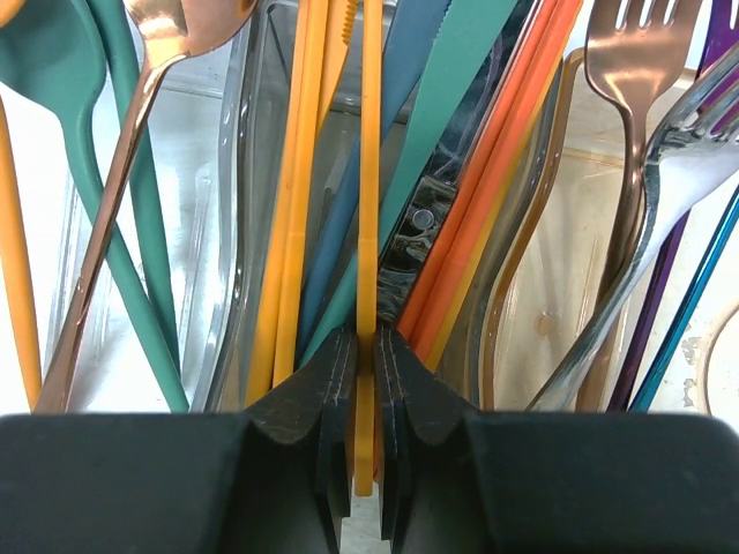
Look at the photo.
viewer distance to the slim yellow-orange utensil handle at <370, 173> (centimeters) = 12
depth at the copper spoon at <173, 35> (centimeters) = 10
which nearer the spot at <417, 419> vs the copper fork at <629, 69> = spot at <417, 419>
